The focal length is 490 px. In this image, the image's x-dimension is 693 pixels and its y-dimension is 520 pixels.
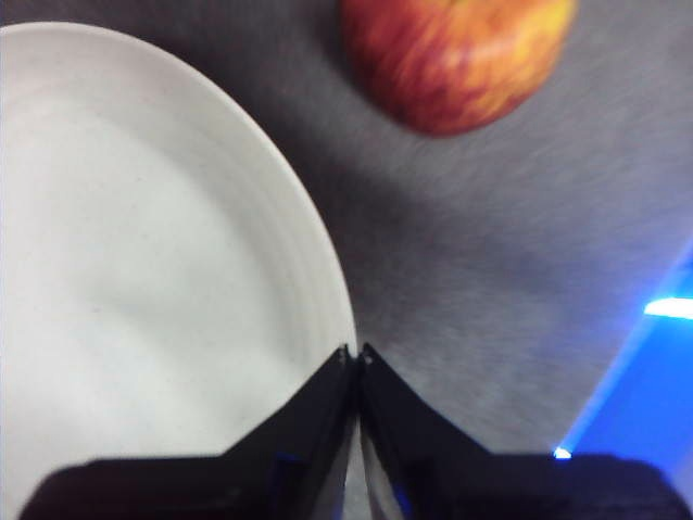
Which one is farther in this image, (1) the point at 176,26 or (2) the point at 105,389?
(1) the point at 176,26

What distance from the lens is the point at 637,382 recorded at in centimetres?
19.1

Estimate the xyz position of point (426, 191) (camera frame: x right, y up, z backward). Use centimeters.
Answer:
(3.1, 2.7, -19.3)

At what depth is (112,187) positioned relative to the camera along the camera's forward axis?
0.574 feet

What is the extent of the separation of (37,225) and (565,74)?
20.2 centimetres

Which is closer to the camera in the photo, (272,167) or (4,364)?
(272,167)

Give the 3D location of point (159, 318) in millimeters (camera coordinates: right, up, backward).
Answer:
(-67, -21, -180)

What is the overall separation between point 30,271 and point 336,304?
121mm

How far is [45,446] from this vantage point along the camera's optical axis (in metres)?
0.188

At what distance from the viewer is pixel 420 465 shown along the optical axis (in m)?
0.062

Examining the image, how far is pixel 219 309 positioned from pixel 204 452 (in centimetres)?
5.2

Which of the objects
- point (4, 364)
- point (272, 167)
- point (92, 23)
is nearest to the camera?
point (272, 167)

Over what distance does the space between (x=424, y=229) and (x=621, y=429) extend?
0.111 meters

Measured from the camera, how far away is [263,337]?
167 mm

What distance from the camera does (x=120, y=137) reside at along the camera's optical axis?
0.168 metres

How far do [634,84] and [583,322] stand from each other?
90 mm

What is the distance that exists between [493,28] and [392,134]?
0.058 m

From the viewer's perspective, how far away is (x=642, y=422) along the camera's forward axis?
7.55 inches

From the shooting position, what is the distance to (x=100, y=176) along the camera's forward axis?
0.175m

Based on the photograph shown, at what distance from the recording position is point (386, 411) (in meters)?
0.093

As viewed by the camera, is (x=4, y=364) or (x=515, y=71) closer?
(x=515, y=71)

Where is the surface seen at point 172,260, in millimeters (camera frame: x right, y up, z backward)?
(-61, 0, -174)

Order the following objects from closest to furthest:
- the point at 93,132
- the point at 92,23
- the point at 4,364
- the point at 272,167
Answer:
the point at 272,167
the point at 93,132
the point at 4,364
the point at 92,23
